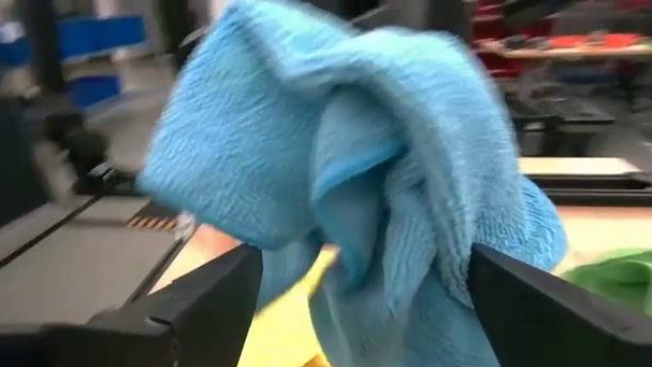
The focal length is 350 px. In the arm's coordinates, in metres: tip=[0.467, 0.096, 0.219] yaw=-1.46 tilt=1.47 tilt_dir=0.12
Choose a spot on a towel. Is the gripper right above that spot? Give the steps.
Towel: pixel (344, 141)
Spot straight below the gripper: (369, 253)
Offset right in the picture ≈ -0.004 m
Offset up in the picture ≈ -0.002 m
Picture right, in the arm's axes = (cos(yaw), sin(yaw)) = (cos(-1.46), sin(-1.46)) = (0.111, -0.994)
Picture up, in the arm's axes = (-sin(yaw), cos(yaw)) = (0.994, 0.111)
Move = offset right × picture right + offset up × picture up = -0.004 × (0.111, -0.994) + (-0.002) × (0.994, 0.111) = (-0.002, 0.004) m
Goal = tip + move = (0.467, 0.096) + (-0.002, 0.004) = (0.465, 0.100) m
Distance to move = √((-0.002)² + 0.004²) = 0.004 m
Lined up (within 0.02 m)? 0.004 < 0.02, so yes
